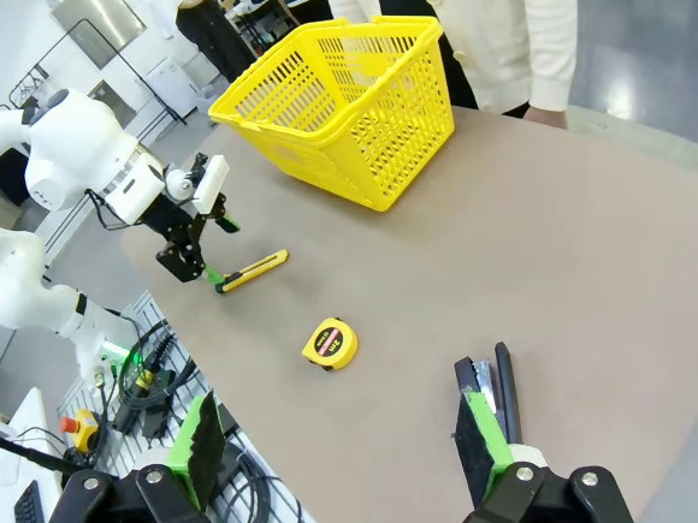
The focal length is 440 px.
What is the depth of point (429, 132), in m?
0.59
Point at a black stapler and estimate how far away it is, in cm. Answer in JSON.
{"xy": [502, 393], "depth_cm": 37.8}
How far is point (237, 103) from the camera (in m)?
0.72
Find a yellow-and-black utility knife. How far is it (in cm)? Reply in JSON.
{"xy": [252, 272], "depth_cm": 69.1}
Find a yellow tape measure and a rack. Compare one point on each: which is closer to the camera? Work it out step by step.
Yellow tape measure: at (330, 344), depth ≈ 51.8 cm
Rack: at (296, 522), depth ≈ 57.6 cm
Comparison: 51.8 < 57.6
Closer to the camera: yellow tape measure
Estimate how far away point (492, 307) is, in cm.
46.2
